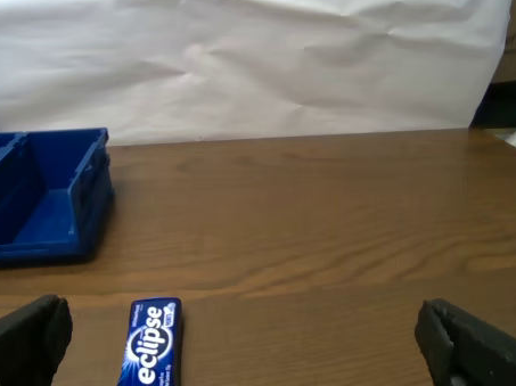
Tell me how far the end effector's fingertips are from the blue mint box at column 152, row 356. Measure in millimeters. 186
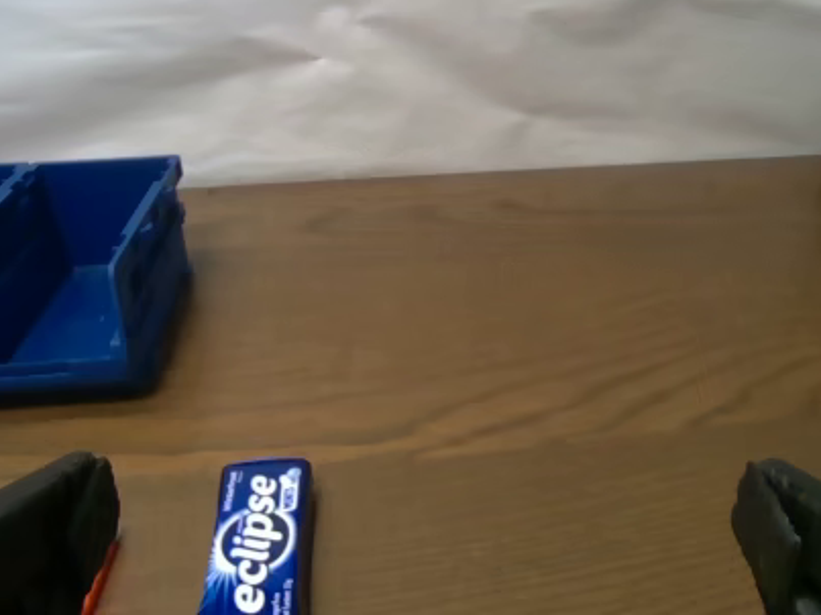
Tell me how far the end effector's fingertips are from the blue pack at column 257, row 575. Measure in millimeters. 185
